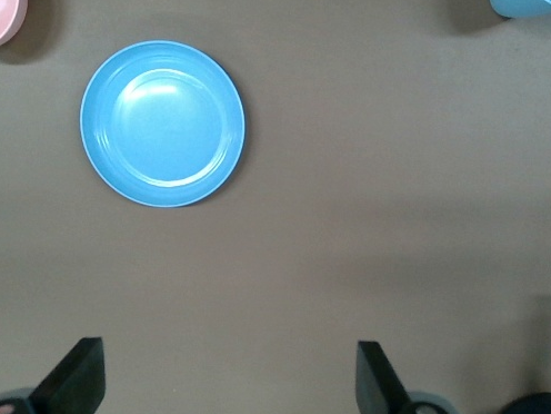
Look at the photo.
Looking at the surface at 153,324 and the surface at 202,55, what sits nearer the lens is the surface at 202,55.
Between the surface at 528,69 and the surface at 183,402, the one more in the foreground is the surface at 528,69.
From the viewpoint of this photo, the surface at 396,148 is 54.6 cm away.
